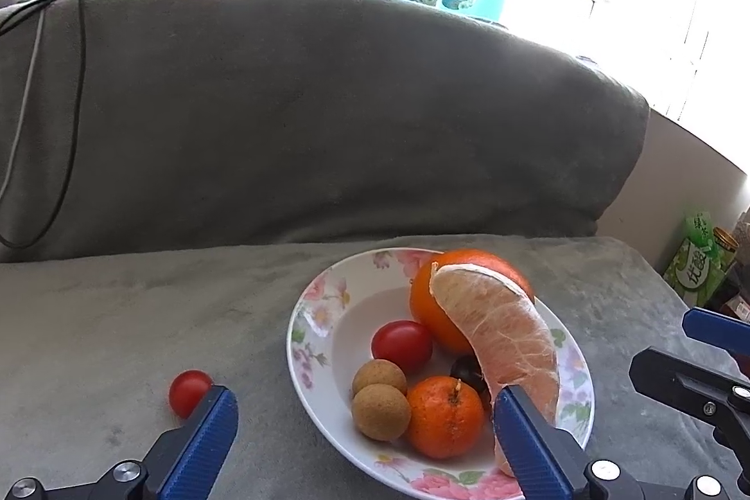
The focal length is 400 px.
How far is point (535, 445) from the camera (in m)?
0.082
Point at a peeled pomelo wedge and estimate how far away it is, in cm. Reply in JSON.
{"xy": [496, 317], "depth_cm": 18.1}
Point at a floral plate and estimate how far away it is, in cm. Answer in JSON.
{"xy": [361, 294], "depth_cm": 24.7}
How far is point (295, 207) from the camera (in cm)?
31.4
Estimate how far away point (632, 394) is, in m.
0.243
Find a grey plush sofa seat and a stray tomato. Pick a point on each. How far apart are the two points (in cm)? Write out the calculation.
Grey plush sofa seat: at (268, 131), depth: about 26.3 cm
Stray tomato: at (404, 343), depth: about 21.0 cm
Gap across the image: about 16.8 cm
Depth gap = 26.3 - 21.0 = 5.3 cm
Straight-line distance = sqrt(gap across the image^2 + depth gap^2) = sqrt(16.8^2 + 5.3^2) = 17.6 cm
